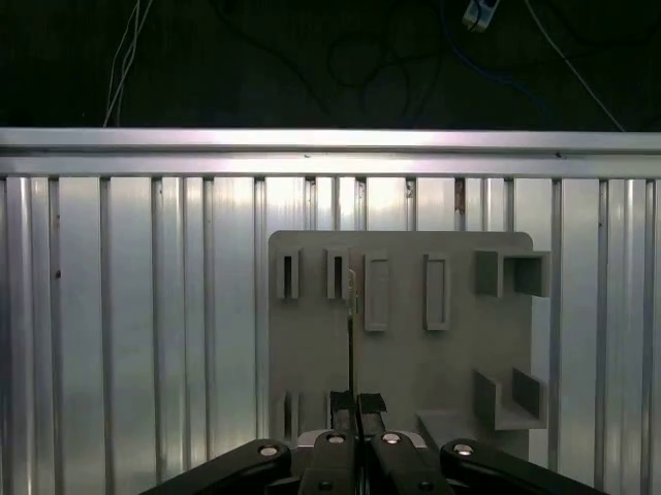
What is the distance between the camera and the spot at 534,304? about 32.8 centimetres
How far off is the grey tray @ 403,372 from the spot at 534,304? about 12.0 centimetres
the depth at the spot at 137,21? about 112.2 centimetres
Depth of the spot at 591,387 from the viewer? about 33.3 centimetres
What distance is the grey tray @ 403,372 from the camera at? about 31.9 centimetres
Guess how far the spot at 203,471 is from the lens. about 9.4 centimetres
